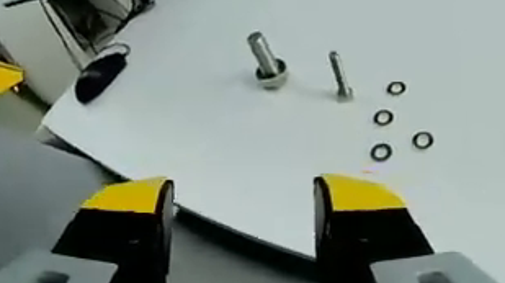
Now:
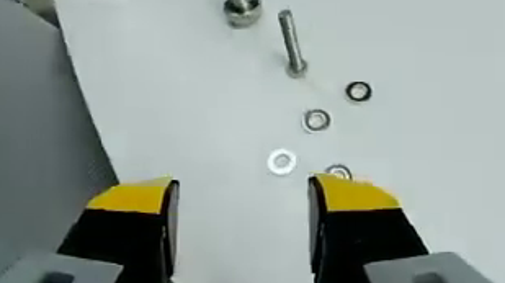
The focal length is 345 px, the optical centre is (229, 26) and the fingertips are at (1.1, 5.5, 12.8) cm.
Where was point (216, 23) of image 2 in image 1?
[250, 94]
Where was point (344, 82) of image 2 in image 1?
[385, 87]
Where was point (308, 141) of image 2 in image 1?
[385, 133]
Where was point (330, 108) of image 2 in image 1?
[388, 107]
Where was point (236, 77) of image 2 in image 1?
[294, 125]
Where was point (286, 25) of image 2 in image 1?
[336, 63]
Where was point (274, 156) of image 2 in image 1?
[370, 151]
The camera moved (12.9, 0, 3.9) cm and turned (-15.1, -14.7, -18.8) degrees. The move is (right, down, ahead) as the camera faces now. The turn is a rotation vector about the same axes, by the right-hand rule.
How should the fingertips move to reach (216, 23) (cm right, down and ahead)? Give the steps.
In image 1: (250, 94)
Lens distortion: small
Without the rotation = (250, 94) rotated by (15.1, 14.7, 18.8) degrees = (331, 22)
Disparity in x = 331 - 216 = 115 px
Pixels from centre = 331 - 229 = 102 px
Depth = (focal length * move right - pixels from centre * move ahead) / disparity = (345 * 12.9 - 102 * 3.9) / 115 = (4450.5 - 397.8) / 115 = 4052.7 / 115 = 35.2 cm
Right of the camera = (x - centre x) * depth / focal length = (216 - 229) * 35.2 / 345 = -1.3 cm
Down from the camera = (y - centre y) * depth / focal length = (23 - 26) * 35.2 / 345 = -0.3 cm
Offset = (right, down, depth) - fingertips = (-1.3, -0.3, 35.2) - (1.1, 5.5, 12.8) = (-2.4, -5.8, 22.4) cm
Would the fingertips close on that exact spot? no
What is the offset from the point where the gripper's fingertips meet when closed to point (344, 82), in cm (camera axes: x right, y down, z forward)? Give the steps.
In image 1: (385, 87)
Lens distortion: large, but it mostly cancels out here
Without the rotation = (385, 87) rotated by (15.1, 14.7, 18.8) degrees = (481, 67)
Disparity in x = 481 - 344 = 137 px
Pixels from centre = 481 - 229 = 252 px
Depth = (focal length * move right - pixels from centre * move ahead) / disparity = (345 * 12.9 - 252 * 3.9) / 137 = (4450.5 - 982.8) / 137 = 3467.7 / 137 = 25.3 cm
Right of the camera ≈ 8.8 cm
Down from the camera ≈ 4.3 cm
Offset = (right, down, depth) - fingertips = (8.8, 4.3, 25.3) - (1.1, 5.5, 12.8) = (7.7, -1.2, 12.5) cm
Would the fingertips close on that exact spot? no
